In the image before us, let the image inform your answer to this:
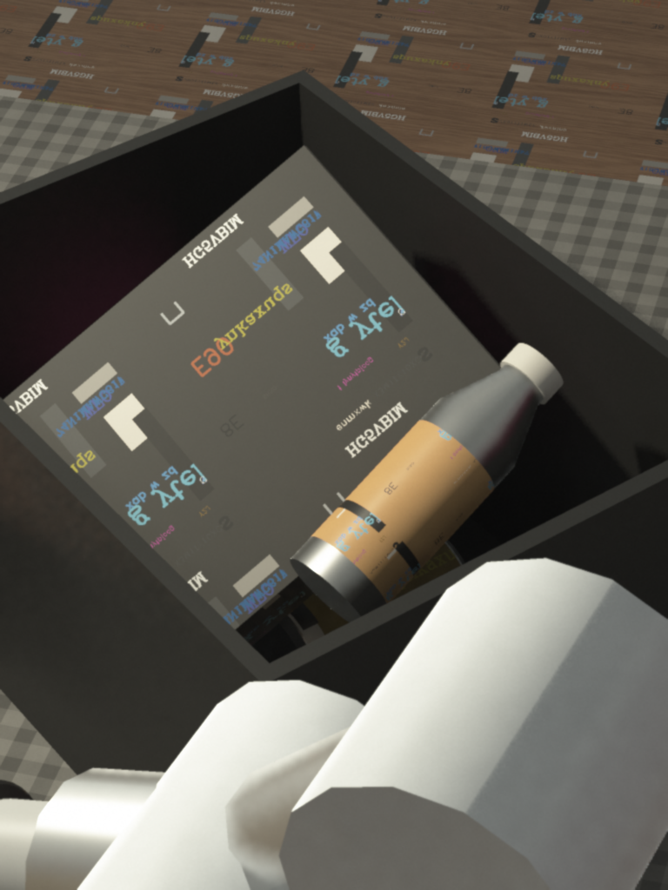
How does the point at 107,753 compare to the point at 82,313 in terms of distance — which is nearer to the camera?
the point at 107,753

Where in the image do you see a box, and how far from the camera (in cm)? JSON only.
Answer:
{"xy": [253, 388], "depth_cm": 143.8}

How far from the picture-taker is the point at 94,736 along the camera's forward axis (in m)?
1.448

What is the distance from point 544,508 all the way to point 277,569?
209 millimetres

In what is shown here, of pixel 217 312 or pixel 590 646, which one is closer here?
pixel 590 646

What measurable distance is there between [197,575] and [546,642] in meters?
0.616

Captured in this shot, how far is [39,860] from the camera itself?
37.10 inches

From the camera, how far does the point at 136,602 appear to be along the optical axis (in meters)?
1.322

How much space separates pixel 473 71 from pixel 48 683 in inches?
74.04

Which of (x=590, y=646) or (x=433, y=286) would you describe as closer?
(x=590, y=646)

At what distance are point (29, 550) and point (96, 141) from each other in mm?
606

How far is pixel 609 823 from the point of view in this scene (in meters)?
0.797

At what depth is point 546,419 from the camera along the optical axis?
1.525 meters

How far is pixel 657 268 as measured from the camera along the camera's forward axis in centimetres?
182.9

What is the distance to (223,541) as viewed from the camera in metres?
1.425

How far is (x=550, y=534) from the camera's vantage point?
130.3cm

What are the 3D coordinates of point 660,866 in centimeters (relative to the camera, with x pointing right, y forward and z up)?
(16.6, 143.6, -21.5)

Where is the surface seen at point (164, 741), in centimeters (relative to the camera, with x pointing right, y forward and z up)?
(-8.2, 136.5, -14.4)
